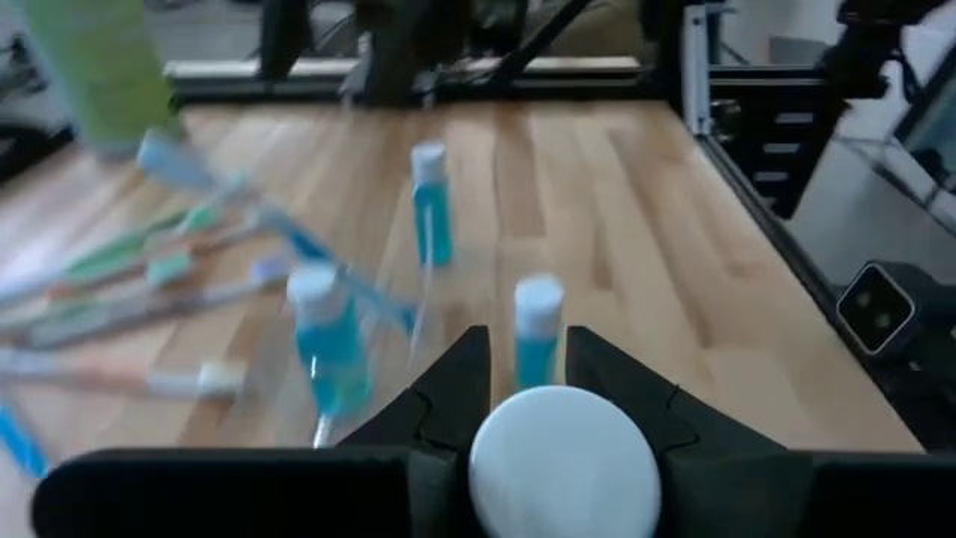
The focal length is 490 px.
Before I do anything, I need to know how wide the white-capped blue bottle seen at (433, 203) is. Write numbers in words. twenty-nine millimetres
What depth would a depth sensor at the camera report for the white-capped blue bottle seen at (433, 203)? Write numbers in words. three hundred ninety-seven millimetres
